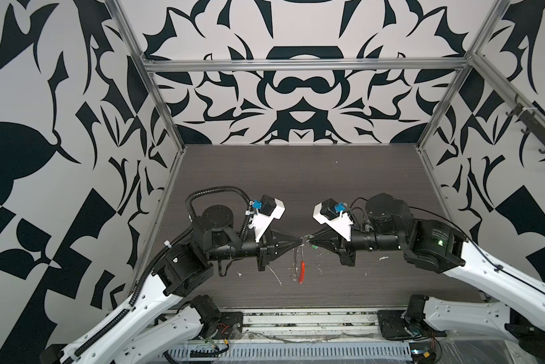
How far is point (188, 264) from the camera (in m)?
0.47
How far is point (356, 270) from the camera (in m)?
0.86
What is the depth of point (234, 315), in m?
0.76
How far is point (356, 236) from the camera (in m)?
0.51
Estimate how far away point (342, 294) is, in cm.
81.2
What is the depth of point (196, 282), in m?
0.47
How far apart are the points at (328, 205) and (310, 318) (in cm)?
47.2
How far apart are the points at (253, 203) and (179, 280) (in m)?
0.19
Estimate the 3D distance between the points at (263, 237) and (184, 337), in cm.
32.4
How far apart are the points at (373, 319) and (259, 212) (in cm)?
54.4
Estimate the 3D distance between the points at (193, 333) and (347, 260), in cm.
42.1
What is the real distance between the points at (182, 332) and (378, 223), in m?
0.50
